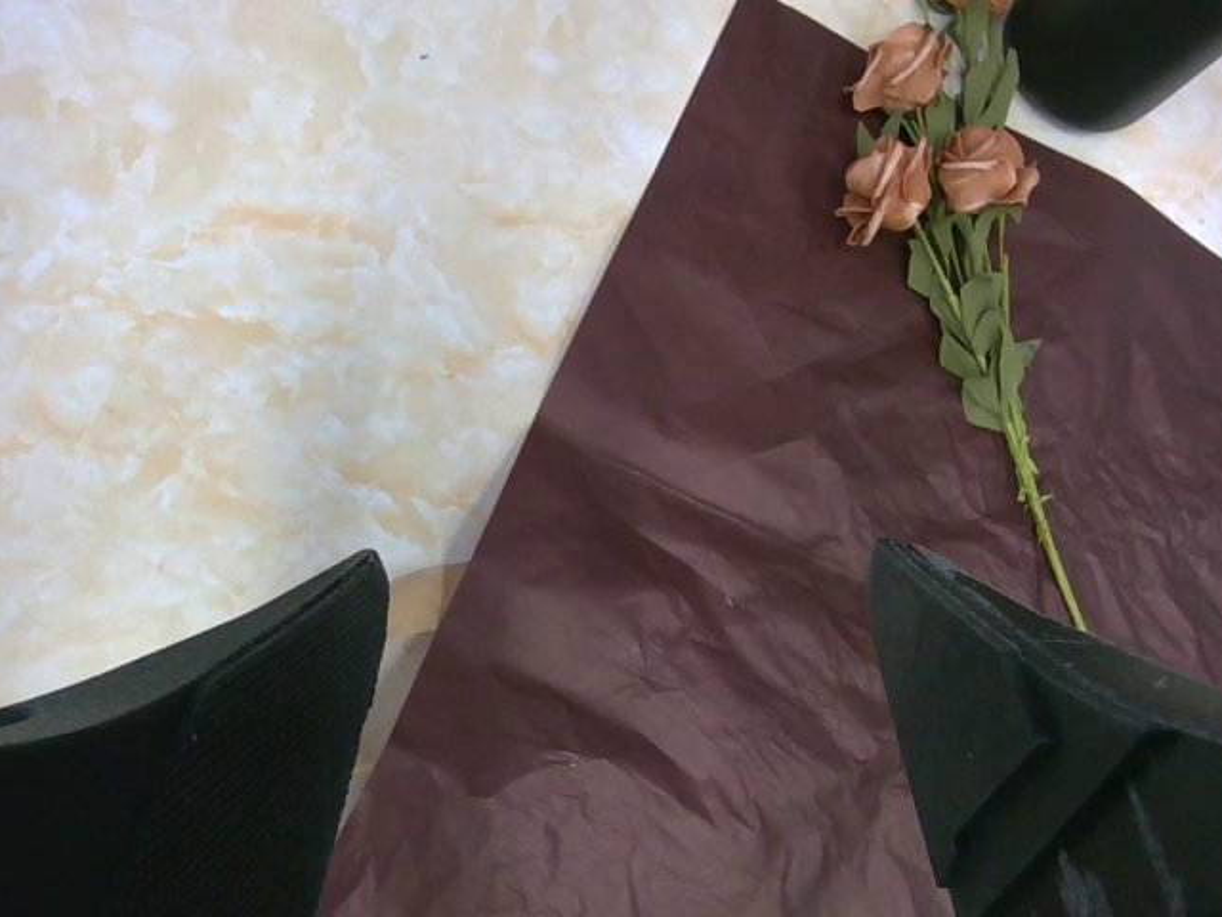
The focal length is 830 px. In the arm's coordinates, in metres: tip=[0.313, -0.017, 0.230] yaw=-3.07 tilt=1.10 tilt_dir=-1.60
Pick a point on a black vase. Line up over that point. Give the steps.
Black vase: pixel (1110, 52)
Spot straight below the gripper: (533, 610)
Error right in the image ≈ 0.272 m
Error up in the image ≈ 0.275 m
Image right, in the arm's axes = (cos(yaw), sin(yaw)) = (cos(-3.07), sin(-3.07)) = (-0.997, -0.072)
Image up, in the arm's axes = (-sin(yaw), cos(yaw)) = (0.072, -0.997)
Move = error right × image right + error up × image up = 0.272 × (-0.997, -0.072) + 0.275 × (0.072, -0.997) = (-0.251, -0.294) m
New position = tip + move = (0.313, -0.017) + (-0.251, -0.294) = (0.062, -0.311) m
Distance to move = √((-0.251)² + (-0.294)²) = 0.387 m
Lined up before the move (within 0.02 m)? 0.387 ≥ 0.02, so no
